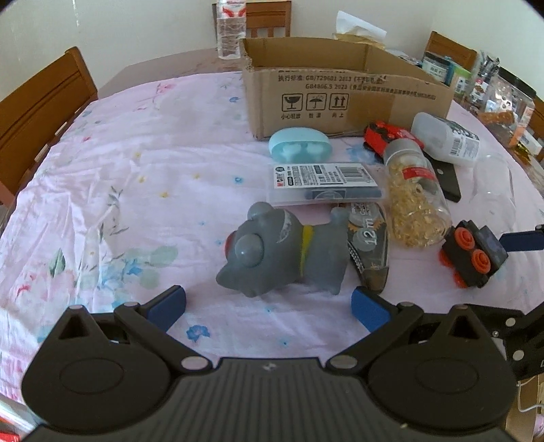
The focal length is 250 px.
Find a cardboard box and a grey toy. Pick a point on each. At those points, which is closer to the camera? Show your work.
Cardboard box: at (329, 86), depth ≈ 21.0 cm
Grey toy: at (271, 252), depth ≈ 13.0 cm
Compare the depths: 13.0 < 21.0
Closer to the camera: grey toy
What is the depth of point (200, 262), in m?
0.165
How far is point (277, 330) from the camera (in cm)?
13.8
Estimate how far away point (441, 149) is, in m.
0.209
